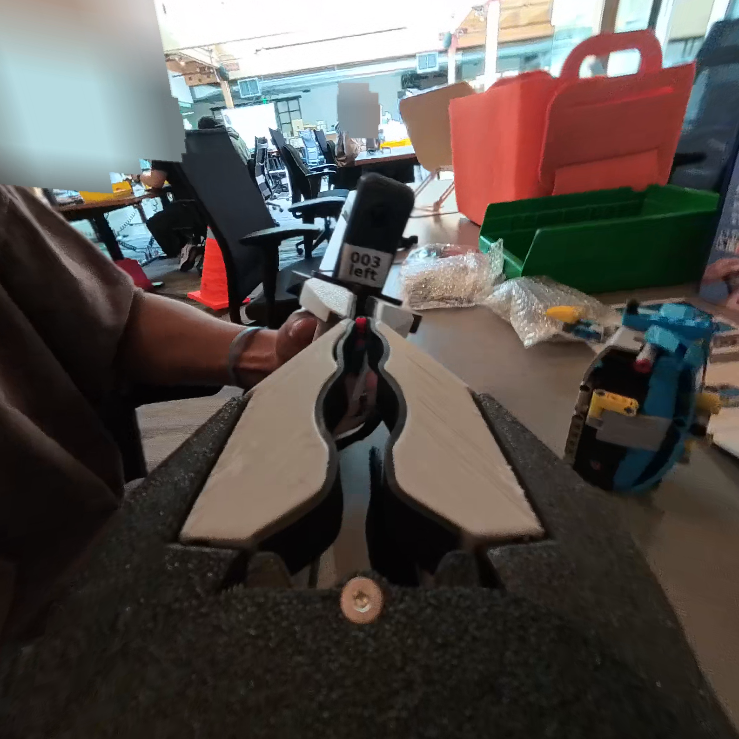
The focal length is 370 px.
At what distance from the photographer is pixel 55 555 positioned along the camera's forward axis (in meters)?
0.292

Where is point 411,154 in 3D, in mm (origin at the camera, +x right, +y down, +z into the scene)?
(288, -1482, 2548)

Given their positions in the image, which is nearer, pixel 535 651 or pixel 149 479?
pixel 535 651

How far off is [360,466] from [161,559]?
25.3cm

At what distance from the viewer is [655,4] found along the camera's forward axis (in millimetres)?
2047

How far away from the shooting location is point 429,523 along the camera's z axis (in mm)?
68

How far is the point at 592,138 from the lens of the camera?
23.89 inches

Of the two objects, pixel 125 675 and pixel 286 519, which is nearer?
pixel 125 675

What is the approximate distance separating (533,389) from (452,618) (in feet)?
1.148

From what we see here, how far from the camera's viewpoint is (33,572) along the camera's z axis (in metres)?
0.275

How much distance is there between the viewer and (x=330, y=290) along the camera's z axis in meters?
0.190

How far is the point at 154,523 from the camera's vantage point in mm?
66

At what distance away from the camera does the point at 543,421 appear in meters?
0.329

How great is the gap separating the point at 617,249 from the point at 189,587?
0.586m

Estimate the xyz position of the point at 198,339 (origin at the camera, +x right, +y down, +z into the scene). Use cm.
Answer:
(-19.1, -3.4, 41.6)

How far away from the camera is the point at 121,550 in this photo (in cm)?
6.2

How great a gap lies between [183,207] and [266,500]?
12.461 feet

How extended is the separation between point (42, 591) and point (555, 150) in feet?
2.703

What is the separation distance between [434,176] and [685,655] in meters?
1.376

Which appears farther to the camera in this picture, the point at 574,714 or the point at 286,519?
the point at 286,519

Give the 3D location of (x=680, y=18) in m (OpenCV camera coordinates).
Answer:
(3.819, -4.321, 4.543)
